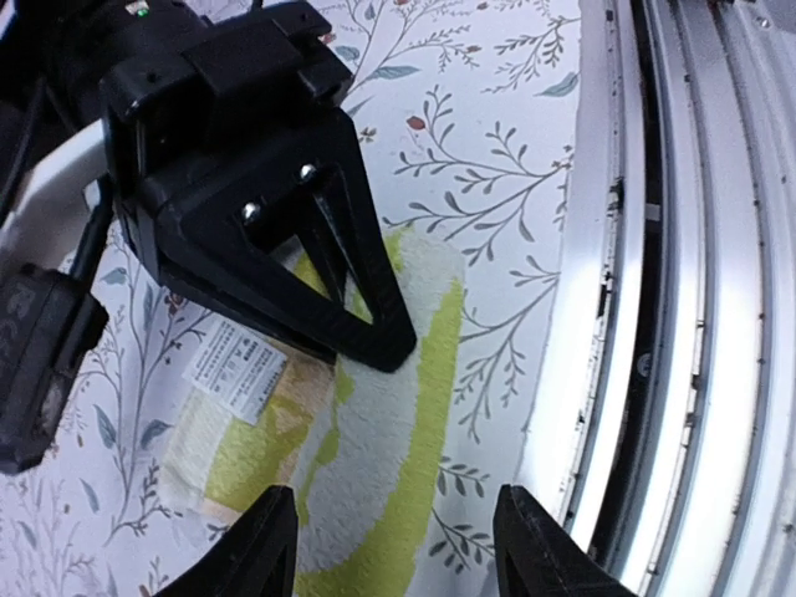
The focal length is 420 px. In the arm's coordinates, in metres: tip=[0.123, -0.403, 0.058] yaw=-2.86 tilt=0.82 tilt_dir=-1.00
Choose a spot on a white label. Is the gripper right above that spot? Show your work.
White label: at (236, 367)
Going straight down, the gripper lands at: (430, 488)
Gap right in the image ≈ -0.070 m
Gap up in the image ≈ 0.041 m
Image right, in the arm's axes = (cos(yaw), sin(yaw)) = (cos(-2.86), sin(-2.86)) = (-0.961, -0.278)
Image up, in the arm's axes = (-sin(yaw), cos(yaw)) = (0.278, -0.961)
Move = gap right × image right + gap up × image up = -0.070 × (-0.961, -0.278) + 0.041 × (0.278, -0.961) = (0.079, -0.020) m
Goal = tip + move = (0.123, -0.403) + (0.079, -0.020) = (0.202, -0.423) m
Length of the move = √(0.079² + (-0.020)²) = 0.081 m
Lined up (within 0.02 m)? 0.081 ≥ 0.02, so no
